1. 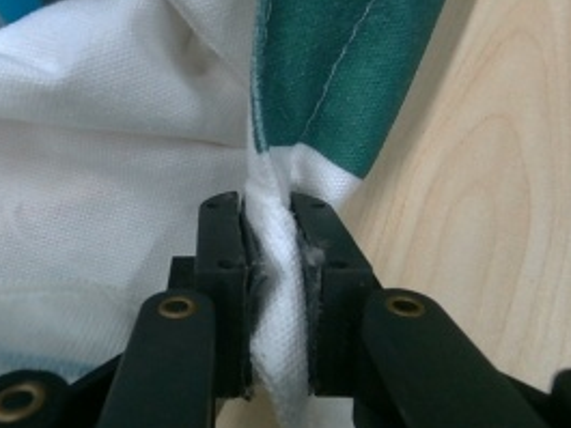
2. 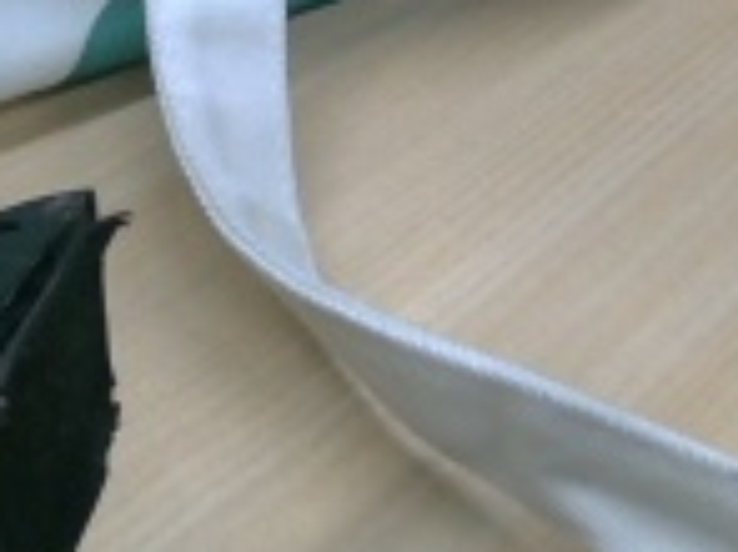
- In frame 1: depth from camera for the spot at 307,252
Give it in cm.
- It's 8.4 cm away.
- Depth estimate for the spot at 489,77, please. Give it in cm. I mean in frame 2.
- I'd say 21.1 cm.
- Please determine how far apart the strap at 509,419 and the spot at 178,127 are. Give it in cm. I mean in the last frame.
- Around 6.4 cm, point to point.
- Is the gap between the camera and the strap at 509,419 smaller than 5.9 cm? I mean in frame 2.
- nope
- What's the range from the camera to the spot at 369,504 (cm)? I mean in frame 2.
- 15.8 cm from the camera.
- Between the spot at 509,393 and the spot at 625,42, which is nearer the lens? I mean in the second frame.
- The closer one is the spot at 509,393.
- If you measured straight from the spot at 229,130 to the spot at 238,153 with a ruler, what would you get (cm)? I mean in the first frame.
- I'd say 0.6 cm.
